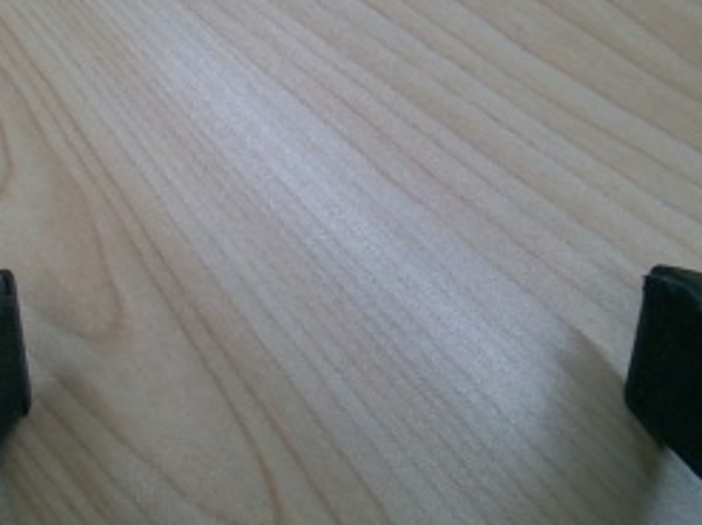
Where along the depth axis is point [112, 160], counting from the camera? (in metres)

0.110 m

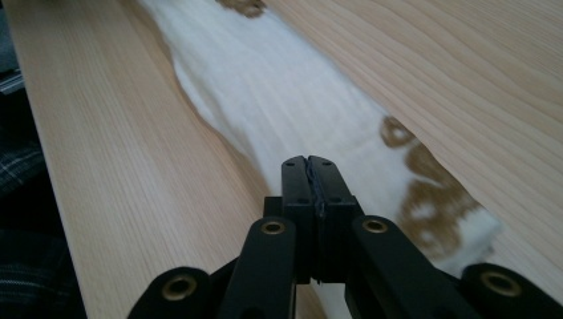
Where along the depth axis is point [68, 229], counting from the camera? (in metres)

0.145 m

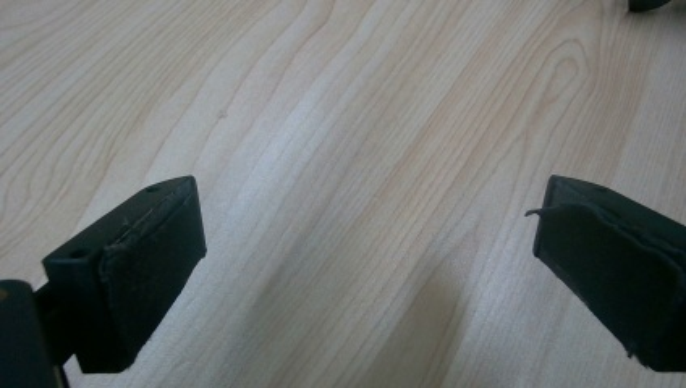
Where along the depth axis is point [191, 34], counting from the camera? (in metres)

0.168 m

